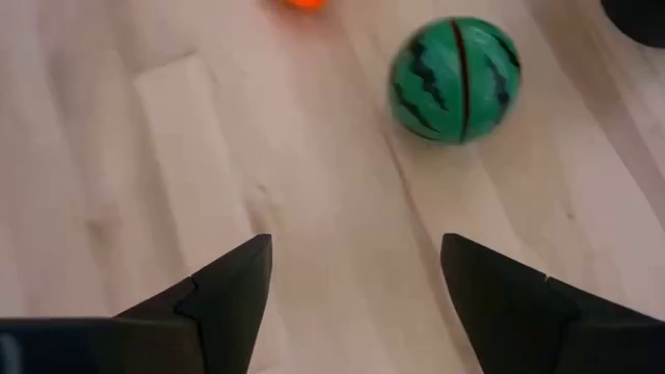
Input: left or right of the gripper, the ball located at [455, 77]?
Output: right
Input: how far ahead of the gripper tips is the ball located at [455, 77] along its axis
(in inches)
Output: about 2 in
